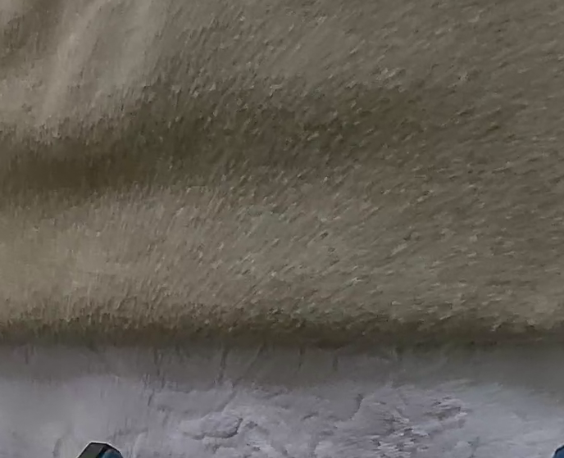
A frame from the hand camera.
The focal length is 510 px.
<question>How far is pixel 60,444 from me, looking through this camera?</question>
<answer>0.18 m</answer>
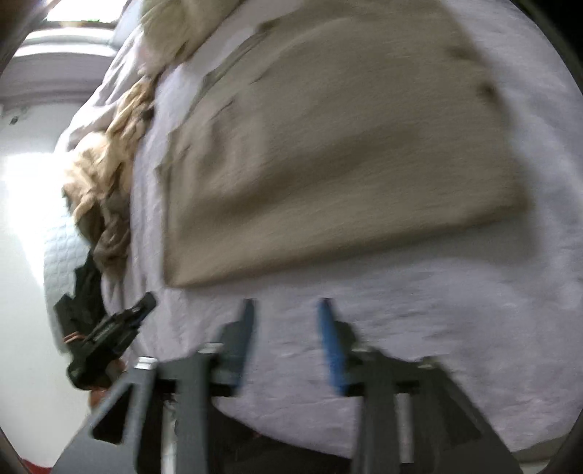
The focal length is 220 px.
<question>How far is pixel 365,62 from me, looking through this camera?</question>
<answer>0.13 m</answer>
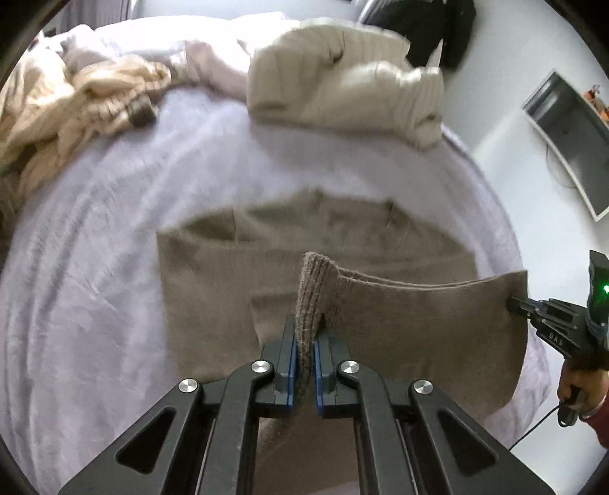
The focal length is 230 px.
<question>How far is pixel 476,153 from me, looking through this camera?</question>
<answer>1.05 m</answer>
